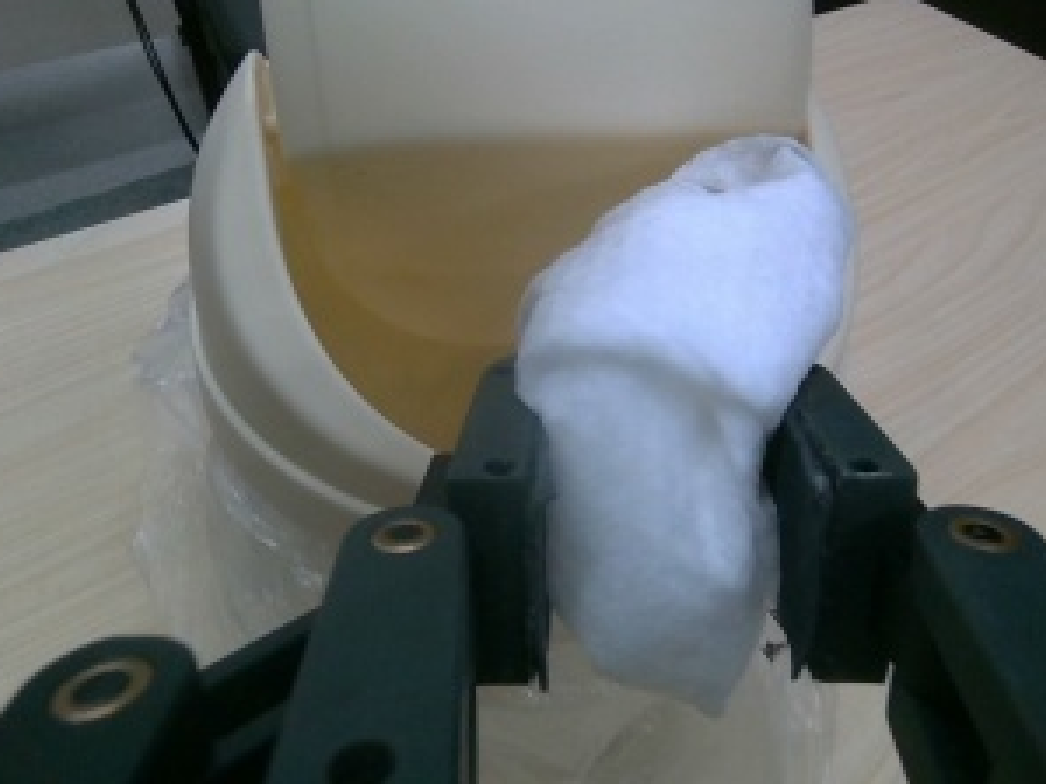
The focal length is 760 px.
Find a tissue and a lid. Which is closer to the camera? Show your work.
Tissue: at (676, 400), depth ≈ 8.5 cm
Lid: at (536, 33), depth ≈ 11.3 cm
Depths: 8.5 < 11.3
Closer: tissue
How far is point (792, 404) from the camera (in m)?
0.09
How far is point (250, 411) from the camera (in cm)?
12.4
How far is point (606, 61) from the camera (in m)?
0.12
